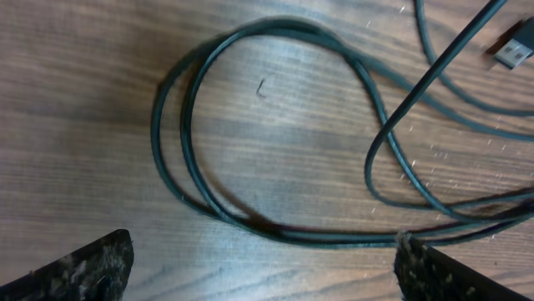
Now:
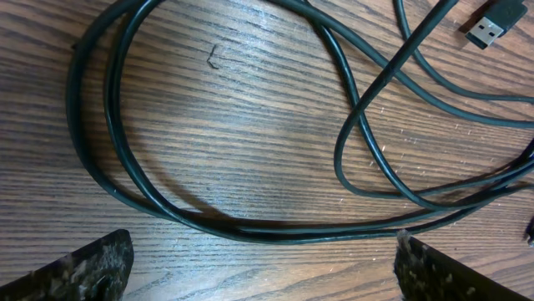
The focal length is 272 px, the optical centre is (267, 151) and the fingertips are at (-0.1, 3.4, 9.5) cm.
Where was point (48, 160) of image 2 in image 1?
[136, 171]
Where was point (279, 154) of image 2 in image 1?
[317, 168]
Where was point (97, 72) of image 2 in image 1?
[174, 104]
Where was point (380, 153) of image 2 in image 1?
[409, 167]
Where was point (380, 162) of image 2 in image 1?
[410, 175]
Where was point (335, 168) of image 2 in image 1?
[366, 180]
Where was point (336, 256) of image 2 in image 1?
[370, 262]
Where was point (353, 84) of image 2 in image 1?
[381, 106]
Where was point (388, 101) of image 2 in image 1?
[417, 120]
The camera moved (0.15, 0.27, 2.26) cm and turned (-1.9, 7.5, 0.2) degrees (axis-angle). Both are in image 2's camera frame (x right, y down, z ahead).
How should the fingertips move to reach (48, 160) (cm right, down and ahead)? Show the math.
Same point in image 1: (136, 171)
Lens distortion: small
Corrected for the turn = (136, 171) rotated by (1.9, -7.5, -0.2) degrees = (89, 164)
Disparity in x = 89 - 48 = 41 px
Pixels from centre = 89 - 267 = -178 px
Depth = (focal length * move right - pixels from centre * move ahead) / disparity = (272 * 0.15 - (-178) * 2.26) / 41 = (40.8 - (-402.28)) / 41 = 443.08 / 41 = 10.8 cm
Right of the camera = (x - centre x) * depth / focal length = (48 - 267) * 10.8 / 272 = -8.7 cm
Down from the camera = (y - centre y) * depth / focal length = (160 - 151) * 10.8 / 272 = 0.4 cm
From the fingertips = (right, down, depth) - fingertips = (-8.7, 0.4, 10.8) - (-0.1, 3.4, 9.5) = (-8.6, -3.0, 1.3) cm
Between the fingers? no
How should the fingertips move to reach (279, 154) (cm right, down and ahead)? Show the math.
Same point in image 1: (317, 168)
Lens distortion: small
Corrected for the turn = (317, 168) rotated by (1.9, -7.5, -0.2) degrees = (281, 159)
Disparity in y = 159 - 154 = 5 px, too small to triangulate
Estimated depth: about 13.6 cm
Right of the camera = (x - centre x) * depth / focal length = (279 - 267) * 13.6 / 272 = 0.6 cm
Down from the camera = (y - centre y) * depth / focal length = (154 - 151) * 13.6 / 272 = 0.1 cm
From the fingertips = (right, down, depth) - fingertips = (0.6, 0.1, 13.6) - (-0.1, 3.4, 9.5) = (0.7, -3.3, 4.1) cm
Between the fingers? no
